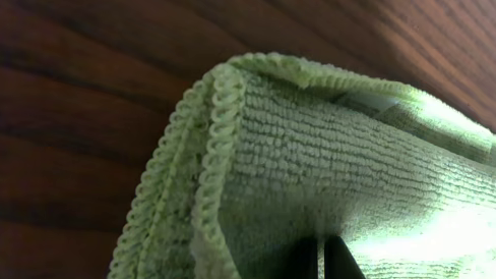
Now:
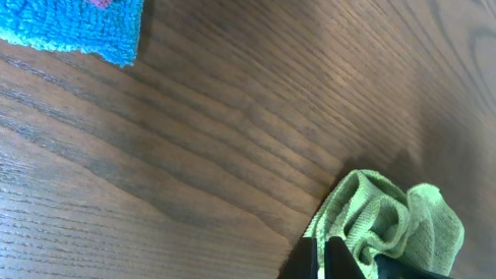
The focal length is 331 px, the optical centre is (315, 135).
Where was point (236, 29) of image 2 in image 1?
out of view
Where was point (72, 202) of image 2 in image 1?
out of view
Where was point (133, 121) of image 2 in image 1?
out of view
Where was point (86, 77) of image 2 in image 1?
out of view
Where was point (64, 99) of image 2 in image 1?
out of view
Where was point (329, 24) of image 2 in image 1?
out of view
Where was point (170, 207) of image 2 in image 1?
out of view
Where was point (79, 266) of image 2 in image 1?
out of view
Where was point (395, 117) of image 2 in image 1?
out of view
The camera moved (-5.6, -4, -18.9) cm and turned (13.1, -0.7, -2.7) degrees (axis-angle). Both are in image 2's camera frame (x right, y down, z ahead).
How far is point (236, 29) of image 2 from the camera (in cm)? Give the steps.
Same point in image 1: out of view, so can't triangulate
Depth by eye ≈ 19.0 cm
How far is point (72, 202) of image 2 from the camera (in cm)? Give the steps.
Same point in image 1: out of view, so can't triangulate
Depth by eye ≈ 15.2 cm
